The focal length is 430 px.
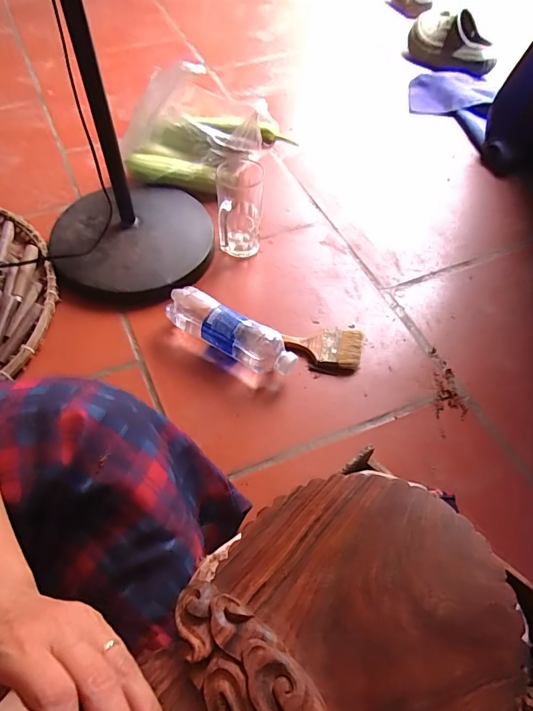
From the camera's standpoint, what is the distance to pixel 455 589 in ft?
0.736

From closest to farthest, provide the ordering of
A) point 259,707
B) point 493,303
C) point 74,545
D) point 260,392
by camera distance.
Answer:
point 259,707 < point 74,545 < point 260,392 < point 493,303

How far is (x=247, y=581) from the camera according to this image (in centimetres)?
25.6

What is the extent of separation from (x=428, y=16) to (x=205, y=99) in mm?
868

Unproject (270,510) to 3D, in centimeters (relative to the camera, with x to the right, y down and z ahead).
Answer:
(0.3, 11.1, 28.8)

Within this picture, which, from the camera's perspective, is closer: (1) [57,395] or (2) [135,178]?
(1) [57,395]

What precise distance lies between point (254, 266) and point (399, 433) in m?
0.392

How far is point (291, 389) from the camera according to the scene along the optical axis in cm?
62.2

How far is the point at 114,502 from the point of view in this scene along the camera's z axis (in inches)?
13.37

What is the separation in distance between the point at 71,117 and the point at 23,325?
2.444ft

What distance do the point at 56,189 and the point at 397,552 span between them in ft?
3.019

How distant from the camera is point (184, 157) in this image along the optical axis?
85.1 cm

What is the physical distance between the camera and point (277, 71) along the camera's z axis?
1.249 m

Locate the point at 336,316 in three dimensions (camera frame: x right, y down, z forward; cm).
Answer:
(11.1, -5.4, 71.1)

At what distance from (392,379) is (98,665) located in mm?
545

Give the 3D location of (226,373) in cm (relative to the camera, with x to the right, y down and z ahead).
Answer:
(-6.0, 3.3, 63.3)

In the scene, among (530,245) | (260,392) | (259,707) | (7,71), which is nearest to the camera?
(259,707)

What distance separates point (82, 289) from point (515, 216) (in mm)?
794

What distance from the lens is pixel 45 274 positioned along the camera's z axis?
28.52 inches

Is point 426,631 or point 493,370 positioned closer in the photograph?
point 426,631

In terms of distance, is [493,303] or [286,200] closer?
[493,303]

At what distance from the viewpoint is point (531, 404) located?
1.973ft

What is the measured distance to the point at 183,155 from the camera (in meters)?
0.850
